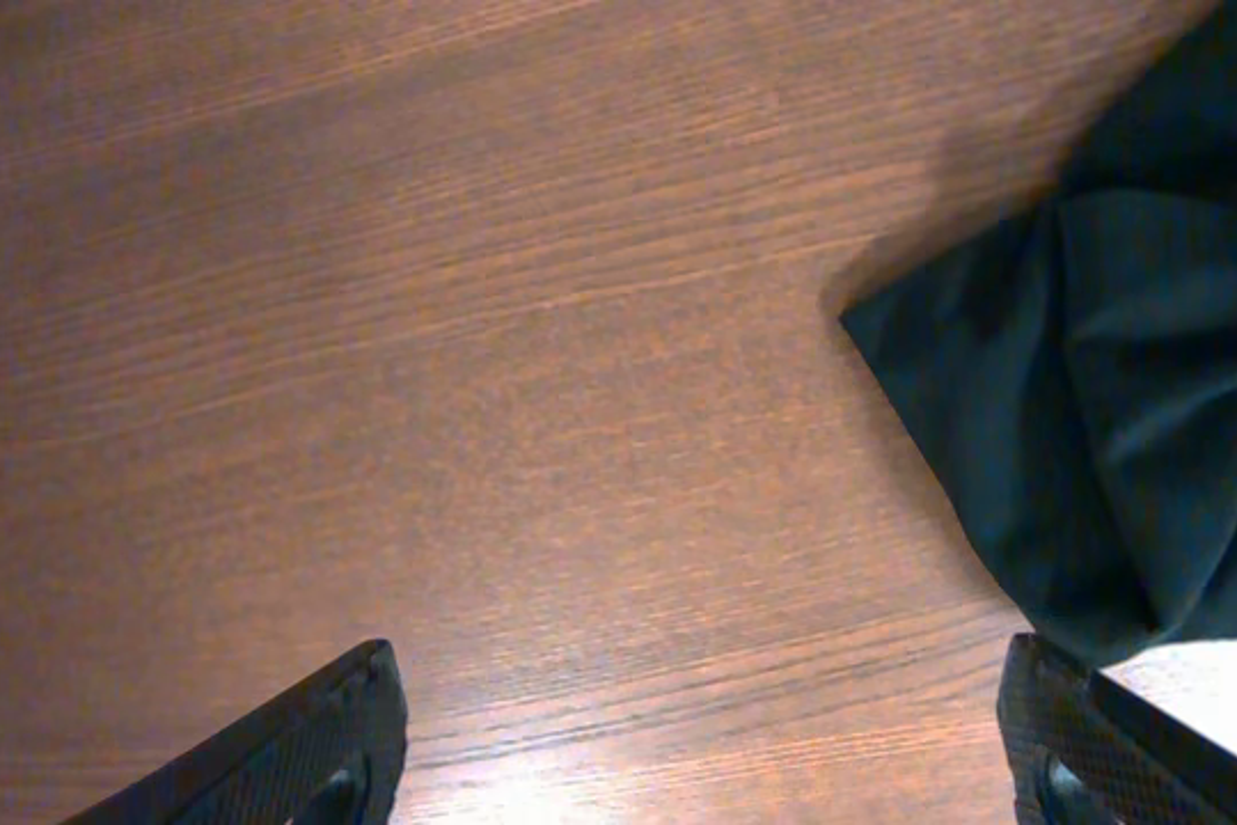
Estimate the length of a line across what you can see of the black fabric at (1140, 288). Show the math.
Physical size ≈ 18.1 cm
Edges: (1140, 81), (1140, 647)
Size in the image = 647 - 81 = 566 px
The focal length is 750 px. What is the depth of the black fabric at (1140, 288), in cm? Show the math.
Distance from the camera = focal length · physical size / size in the image = 750 · 18.1 / 566 = 24.0 cm
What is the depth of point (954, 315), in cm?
24.7
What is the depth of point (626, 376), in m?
0.28
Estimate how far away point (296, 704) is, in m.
0.07
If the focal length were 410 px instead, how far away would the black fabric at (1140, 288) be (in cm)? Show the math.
Distance from the camera = focal length · physical size / size in the image = 410 · 18.1 / 566 = 13.1 cm
